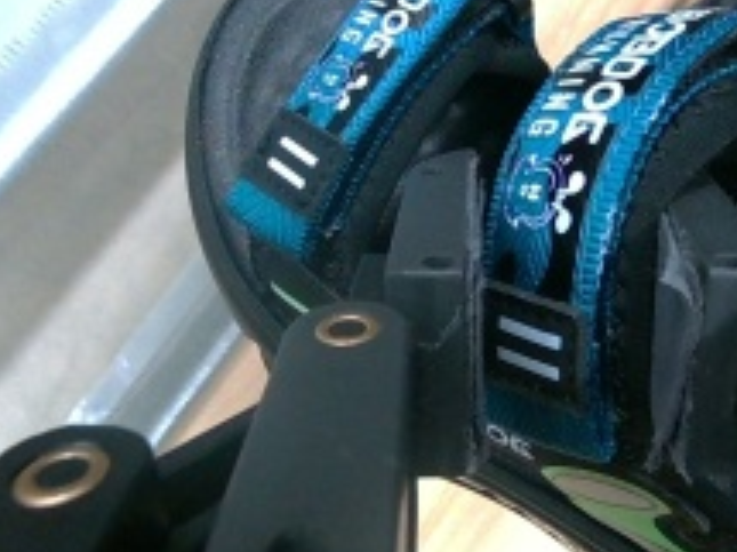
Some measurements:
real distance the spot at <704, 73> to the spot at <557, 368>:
2in
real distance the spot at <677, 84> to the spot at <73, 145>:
14in
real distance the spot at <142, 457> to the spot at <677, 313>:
2in
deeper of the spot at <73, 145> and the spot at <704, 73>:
the spot at <73, 145>
